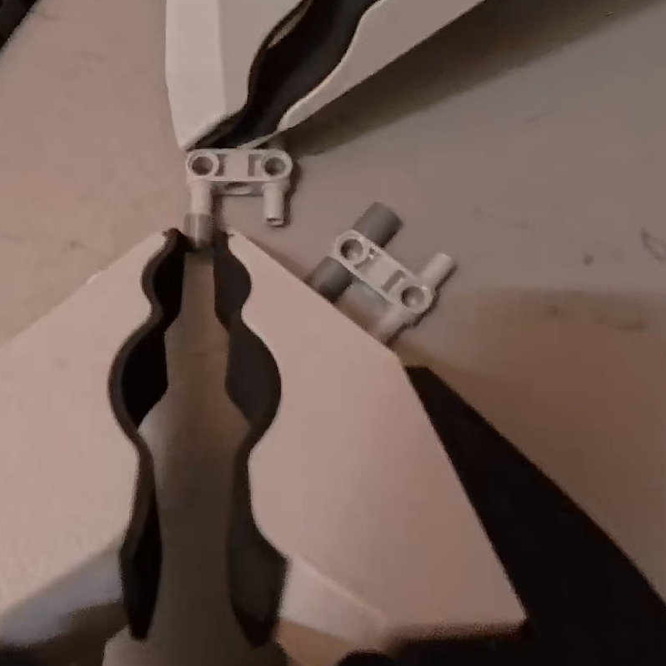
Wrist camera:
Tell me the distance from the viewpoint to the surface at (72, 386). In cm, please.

About 8.7 centimeters.

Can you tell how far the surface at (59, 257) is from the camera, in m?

About 0.148 meters.

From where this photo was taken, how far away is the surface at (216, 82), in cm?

About 12.3 centimeters.

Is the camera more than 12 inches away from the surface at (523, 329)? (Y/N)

N.

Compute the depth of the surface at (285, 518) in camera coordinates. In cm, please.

About 7.5 centimeters.

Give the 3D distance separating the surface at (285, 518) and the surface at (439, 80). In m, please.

About 0.122 meters.

